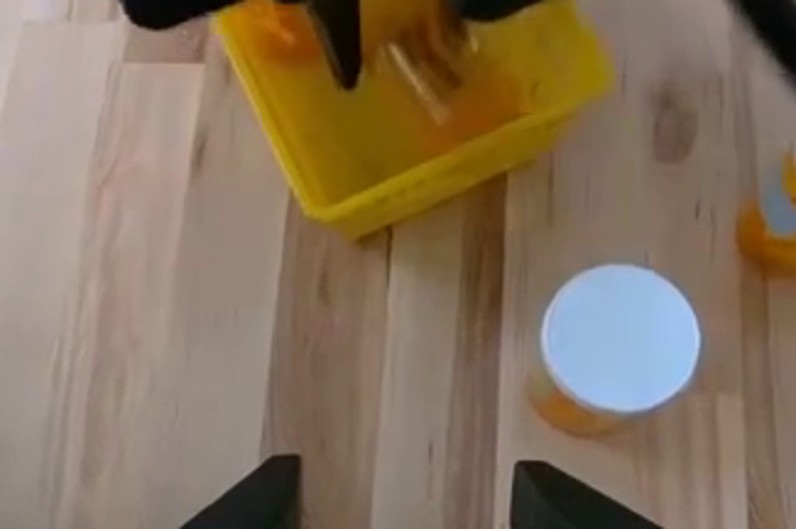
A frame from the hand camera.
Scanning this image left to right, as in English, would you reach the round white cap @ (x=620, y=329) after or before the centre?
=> after
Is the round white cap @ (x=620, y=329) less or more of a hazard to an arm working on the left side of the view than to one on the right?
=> less
